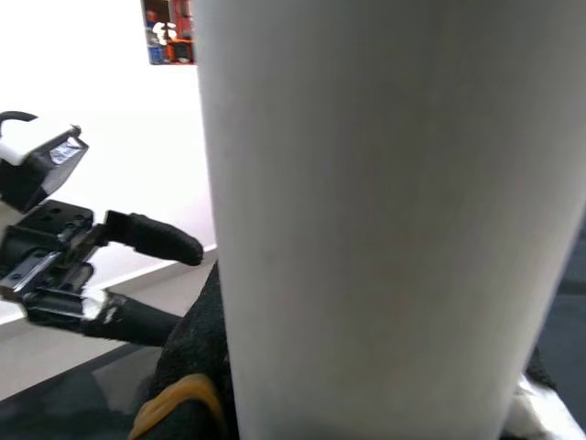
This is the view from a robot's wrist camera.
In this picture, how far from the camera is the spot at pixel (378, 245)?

Roughly 48 millimetres

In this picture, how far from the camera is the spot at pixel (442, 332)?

Roughly 53 millimetres

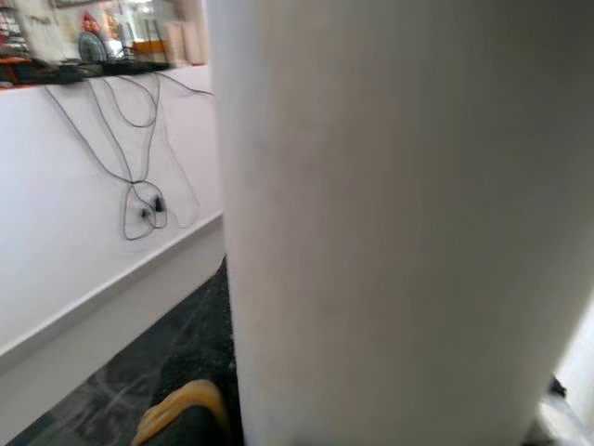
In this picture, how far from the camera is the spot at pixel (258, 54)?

Roughly 48 millimetres

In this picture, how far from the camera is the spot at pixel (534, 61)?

Roughly 40 millimetres

